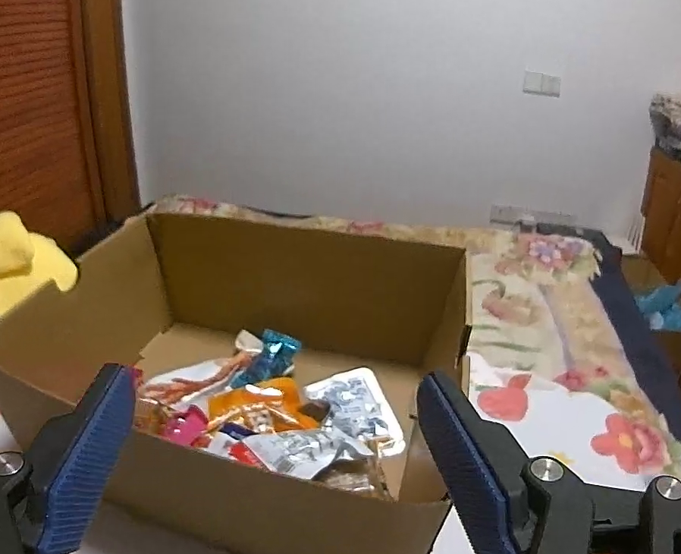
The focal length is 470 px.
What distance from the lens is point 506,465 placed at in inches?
3.32

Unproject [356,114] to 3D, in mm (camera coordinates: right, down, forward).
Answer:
(82, -702, 1944)

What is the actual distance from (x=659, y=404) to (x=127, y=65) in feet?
8.057

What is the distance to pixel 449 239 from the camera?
1.288m

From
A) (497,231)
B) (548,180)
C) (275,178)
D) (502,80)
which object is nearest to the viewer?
(497,231)

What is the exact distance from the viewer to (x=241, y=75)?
1.930 metres

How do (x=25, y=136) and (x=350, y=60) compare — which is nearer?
(x=25, y=136)

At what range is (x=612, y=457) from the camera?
12.56 inches

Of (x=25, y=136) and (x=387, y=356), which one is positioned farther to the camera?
(x=25, y=136)

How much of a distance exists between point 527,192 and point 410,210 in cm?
55.3

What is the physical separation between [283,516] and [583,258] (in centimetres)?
126.7

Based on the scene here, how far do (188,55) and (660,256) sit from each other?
230.7cm

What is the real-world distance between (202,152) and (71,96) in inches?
44.23

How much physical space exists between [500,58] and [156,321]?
5.936ft

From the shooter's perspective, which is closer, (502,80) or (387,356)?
(387,356)

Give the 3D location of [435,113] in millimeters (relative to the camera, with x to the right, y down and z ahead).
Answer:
(421, -687, 1883)

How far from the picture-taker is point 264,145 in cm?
207.9

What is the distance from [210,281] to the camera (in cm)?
43.9

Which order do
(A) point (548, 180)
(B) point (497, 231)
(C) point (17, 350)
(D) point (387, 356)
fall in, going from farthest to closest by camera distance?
(A) point (548, 180)
(B) point (497, 231)
(D) point (387, 356)
(C) point (17, 350)

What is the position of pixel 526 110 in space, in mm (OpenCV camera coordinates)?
(817, -689, 1800)

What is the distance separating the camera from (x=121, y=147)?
2.024 metres

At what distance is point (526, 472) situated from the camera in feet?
0.266

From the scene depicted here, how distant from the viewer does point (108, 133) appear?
1.900 meters
